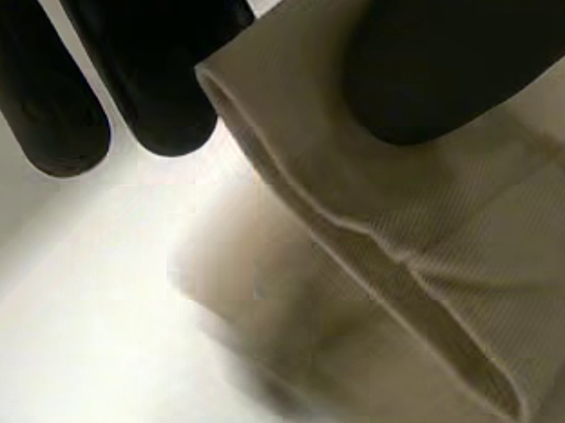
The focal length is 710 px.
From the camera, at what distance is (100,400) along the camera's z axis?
350mm

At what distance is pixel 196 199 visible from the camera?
442mm

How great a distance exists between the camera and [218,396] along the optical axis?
0.31m

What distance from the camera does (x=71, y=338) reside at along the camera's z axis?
407mm

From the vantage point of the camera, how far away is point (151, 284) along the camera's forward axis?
0.40 metres

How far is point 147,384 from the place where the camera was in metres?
0.34

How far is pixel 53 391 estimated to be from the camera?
379 millimetres

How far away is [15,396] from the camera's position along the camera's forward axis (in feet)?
1.30

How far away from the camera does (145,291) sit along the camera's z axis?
0.40 m
